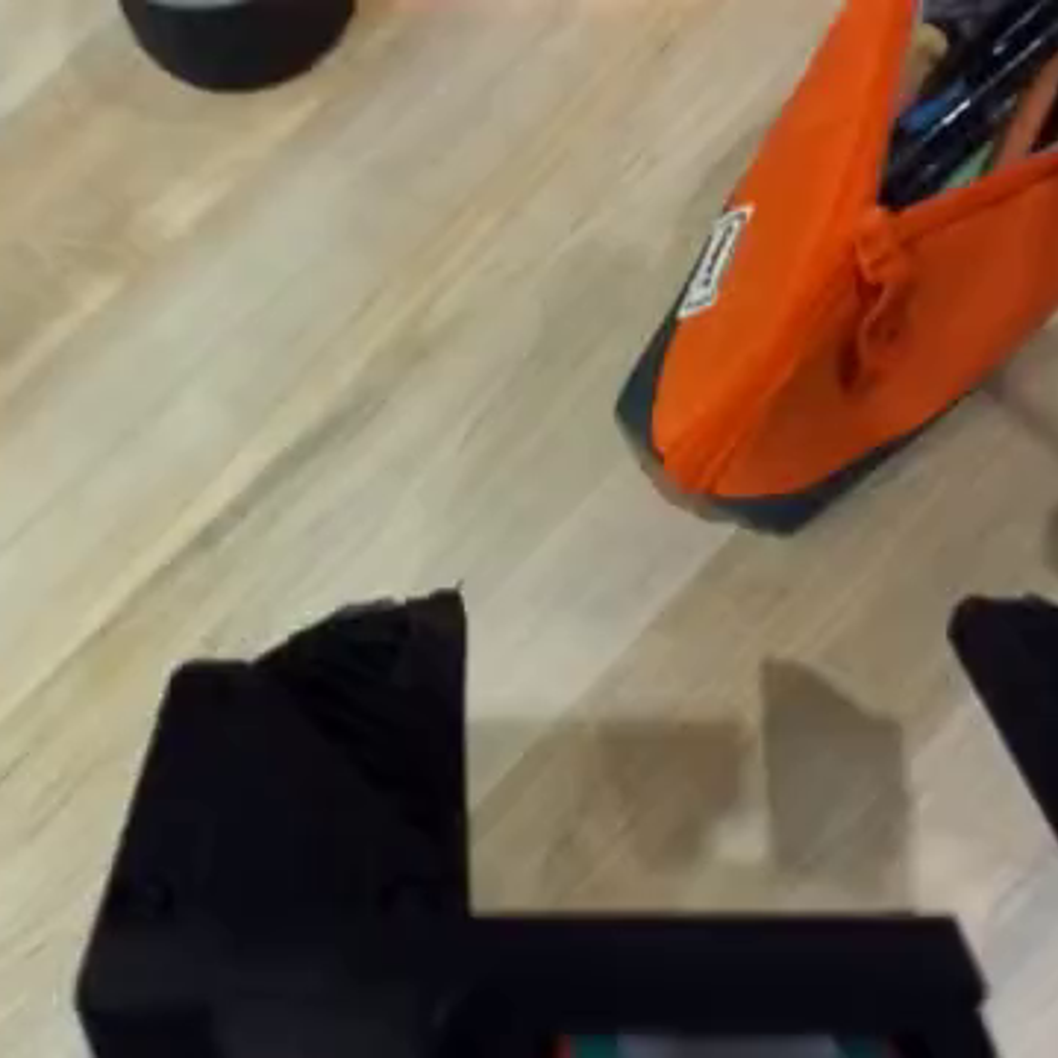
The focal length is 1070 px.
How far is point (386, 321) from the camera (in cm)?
39.3
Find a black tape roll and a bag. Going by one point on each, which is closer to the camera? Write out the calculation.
Black tape roll: at (230, 45), depth: about 39.3 cm
Bag: at (859, 307), depth: about 29.4 cm
Depths: 29.4 < 39.3
Closer: bag
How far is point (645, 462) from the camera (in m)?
0.371
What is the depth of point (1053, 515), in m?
0.362
